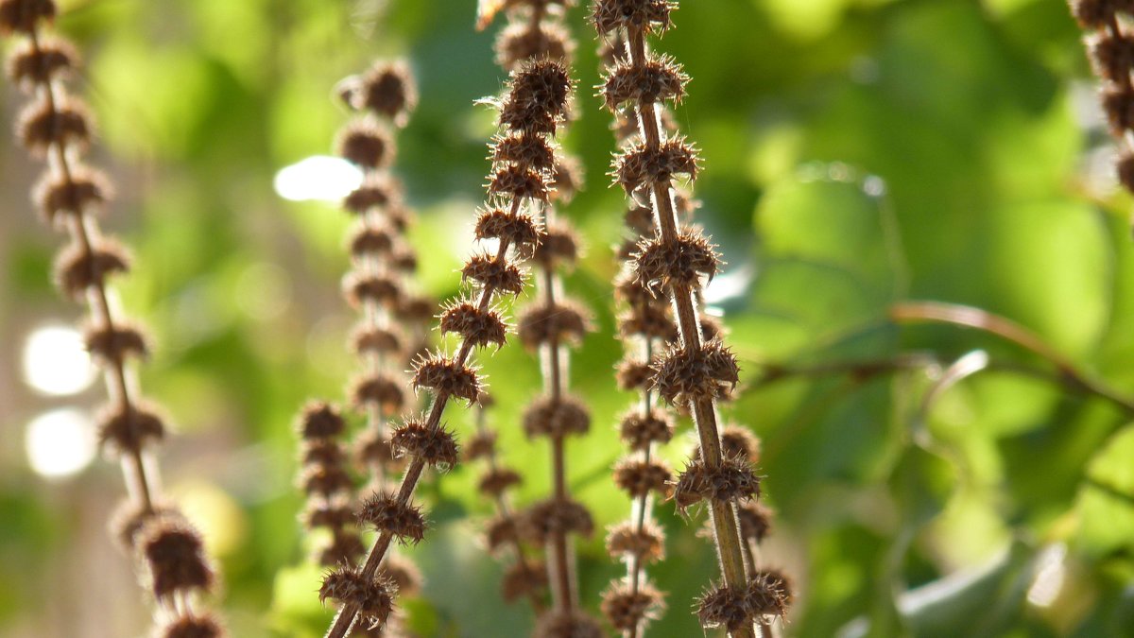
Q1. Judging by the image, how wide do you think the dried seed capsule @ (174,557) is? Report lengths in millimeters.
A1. 10 millimeters.

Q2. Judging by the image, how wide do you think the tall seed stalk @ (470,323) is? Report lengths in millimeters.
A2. 8 millimeters.

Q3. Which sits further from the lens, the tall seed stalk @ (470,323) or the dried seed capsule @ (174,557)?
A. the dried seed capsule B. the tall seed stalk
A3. A

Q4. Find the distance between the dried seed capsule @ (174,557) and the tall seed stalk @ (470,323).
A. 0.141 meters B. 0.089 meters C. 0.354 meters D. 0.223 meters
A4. B

